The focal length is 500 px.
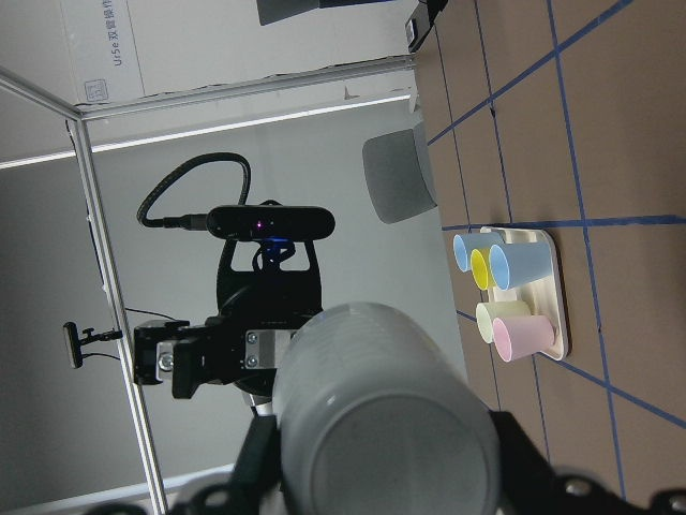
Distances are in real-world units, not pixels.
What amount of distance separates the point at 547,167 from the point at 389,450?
0.735m

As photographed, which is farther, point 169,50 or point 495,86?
point 169,50

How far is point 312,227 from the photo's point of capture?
0.345 metres

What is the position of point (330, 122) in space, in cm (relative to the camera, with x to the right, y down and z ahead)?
(-7.3, -67.5, 250.0)

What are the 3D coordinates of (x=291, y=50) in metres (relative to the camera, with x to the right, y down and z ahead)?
(-0.269, -1.023, 2.470)

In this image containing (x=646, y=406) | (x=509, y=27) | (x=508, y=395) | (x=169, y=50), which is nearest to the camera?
(x=646, y=406)

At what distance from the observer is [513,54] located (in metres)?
0.803

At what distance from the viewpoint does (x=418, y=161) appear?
2.034 meters

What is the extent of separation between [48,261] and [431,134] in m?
2.057

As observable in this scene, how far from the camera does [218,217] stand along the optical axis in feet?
1.101

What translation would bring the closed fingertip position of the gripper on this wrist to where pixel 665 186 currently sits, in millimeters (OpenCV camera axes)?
(329, -134, 368)

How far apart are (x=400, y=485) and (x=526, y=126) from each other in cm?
78.8

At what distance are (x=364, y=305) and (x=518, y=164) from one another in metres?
0.766

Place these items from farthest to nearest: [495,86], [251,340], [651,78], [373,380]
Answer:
[495,86], [651,78], [251,340], [373,380]

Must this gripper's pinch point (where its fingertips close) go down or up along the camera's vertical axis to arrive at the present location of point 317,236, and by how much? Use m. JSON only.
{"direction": "up", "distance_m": 0.072}

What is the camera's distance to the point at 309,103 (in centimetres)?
249.7

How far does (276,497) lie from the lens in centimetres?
13.1

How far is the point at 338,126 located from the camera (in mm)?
2502

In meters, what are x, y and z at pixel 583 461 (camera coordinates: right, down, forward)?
(0.395, 0.338, 0.823)

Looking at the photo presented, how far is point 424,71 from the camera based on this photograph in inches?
50.65

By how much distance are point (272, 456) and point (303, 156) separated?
8.031 ft

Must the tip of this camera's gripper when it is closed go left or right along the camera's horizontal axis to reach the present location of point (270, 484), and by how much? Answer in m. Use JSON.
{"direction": "left", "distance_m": 0.031}

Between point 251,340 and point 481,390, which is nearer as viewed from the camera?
point 251,340

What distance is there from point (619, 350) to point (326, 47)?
2200 mm

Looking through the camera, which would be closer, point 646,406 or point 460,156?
point 646,406

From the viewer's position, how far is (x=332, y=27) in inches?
97.04

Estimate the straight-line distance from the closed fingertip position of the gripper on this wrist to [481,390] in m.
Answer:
1.224
